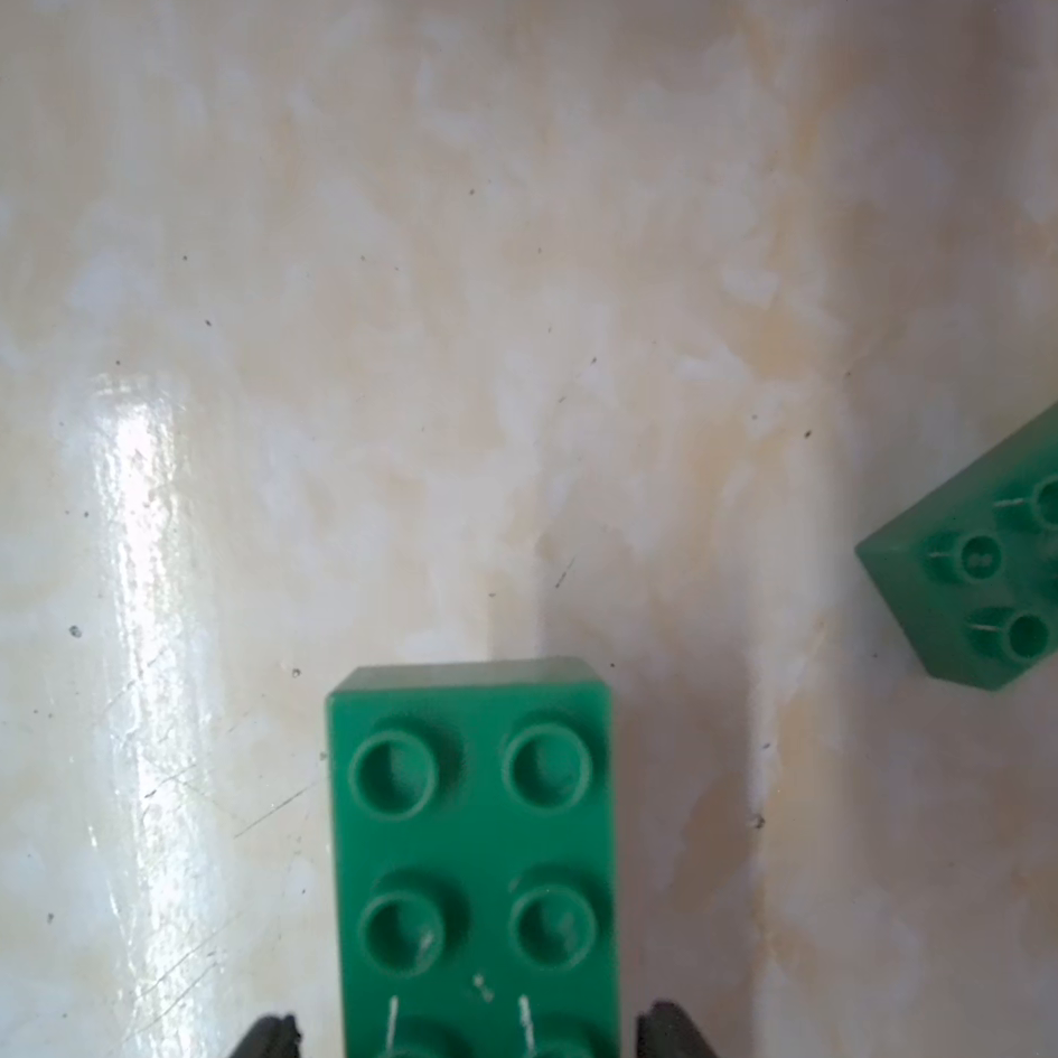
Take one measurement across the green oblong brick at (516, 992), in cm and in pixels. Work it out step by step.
Real span ≈ 3.2 cm
Edges: (342, 997), (618, 990)
Apparent span = √((618 - 342)² + (997 - 990)²) = 276 px
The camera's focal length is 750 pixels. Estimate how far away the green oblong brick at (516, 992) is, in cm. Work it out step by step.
Depth = focal length × real span / apparent span = 750 × 3.2 / 276 = 8.7 cm
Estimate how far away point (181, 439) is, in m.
0.156
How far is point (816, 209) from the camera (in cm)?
15.3
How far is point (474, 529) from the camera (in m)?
0.157
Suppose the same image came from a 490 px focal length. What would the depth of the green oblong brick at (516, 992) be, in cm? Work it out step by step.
Depth = focal length × real span / apparent span = 490 × 3.2 / 276 = 5.7 cm
